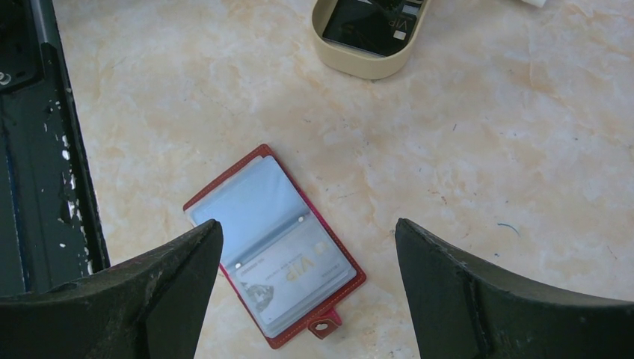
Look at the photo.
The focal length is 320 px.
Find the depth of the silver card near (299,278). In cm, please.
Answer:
28.0 cm
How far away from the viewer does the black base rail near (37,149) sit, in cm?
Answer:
34.1 cm
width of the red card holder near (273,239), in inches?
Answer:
4.0 in
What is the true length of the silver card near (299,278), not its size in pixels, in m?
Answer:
0.092 m
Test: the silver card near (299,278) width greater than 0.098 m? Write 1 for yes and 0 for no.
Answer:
0
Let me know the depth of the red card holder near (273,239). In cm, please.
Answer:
29.1 cm
